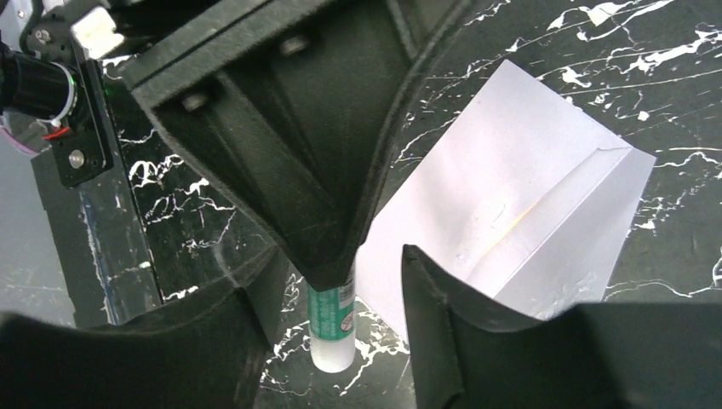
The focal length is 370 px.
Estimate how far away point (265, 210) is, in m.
0.108
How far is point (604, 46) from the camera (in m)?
0.263
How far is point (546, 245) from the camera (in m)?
0.272
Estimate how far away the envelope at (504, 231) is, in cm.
27.0
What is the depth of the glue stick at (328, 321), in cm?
14.8
